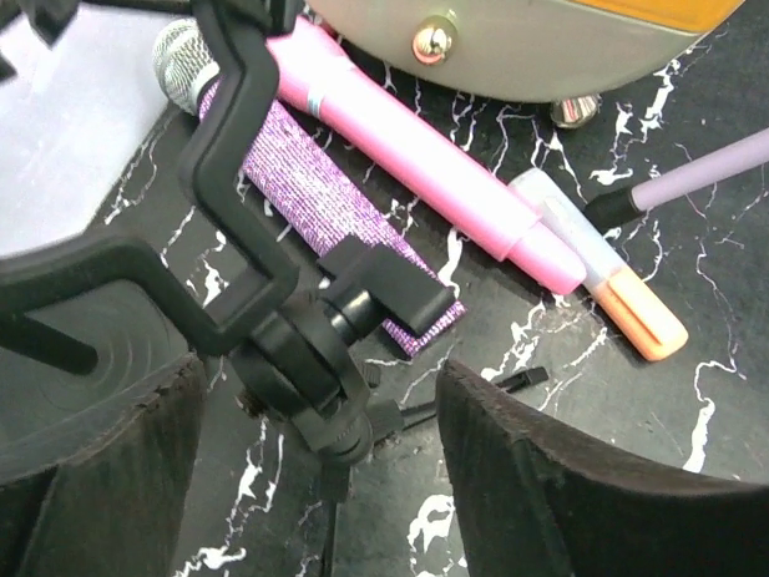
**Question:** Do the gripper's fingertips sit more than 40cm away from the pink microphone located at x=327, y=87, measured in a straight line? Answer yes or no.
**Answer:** No.

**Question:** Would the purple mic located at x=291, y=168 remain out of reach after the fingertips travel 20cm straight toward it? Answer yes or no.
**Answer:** No.

